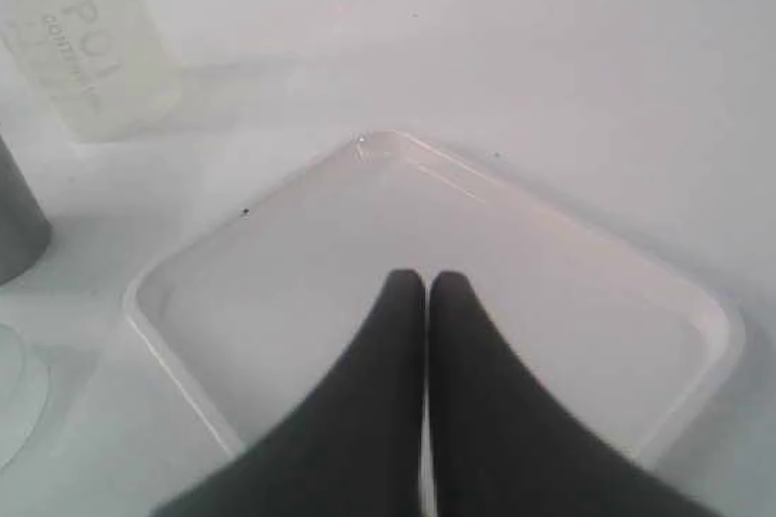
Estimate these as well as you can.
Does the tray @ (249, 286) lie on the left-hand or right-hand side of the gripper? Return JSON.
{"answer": "left"}
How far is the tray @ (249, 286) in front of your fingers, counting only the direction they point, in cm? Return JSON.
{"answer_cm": 20.4}
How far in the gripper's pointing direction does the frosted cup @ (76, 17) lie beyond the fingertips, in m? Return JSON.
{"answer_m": 0.341}
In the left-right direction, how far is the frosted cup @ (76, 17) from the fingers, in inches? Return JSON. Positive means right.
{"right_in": -8.2}
